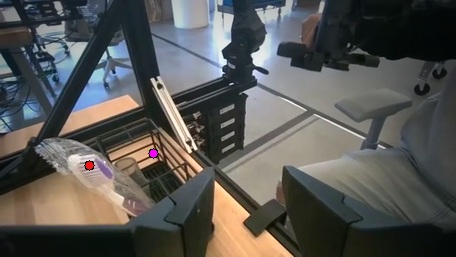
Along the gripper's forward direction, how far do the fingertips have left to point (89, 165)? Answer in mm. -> 19
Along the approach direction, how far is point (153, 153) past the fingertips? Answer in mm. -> 279
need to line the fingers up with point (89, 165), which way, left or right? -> left
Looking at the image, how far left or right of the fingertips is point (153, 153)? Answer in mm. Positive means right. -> -148
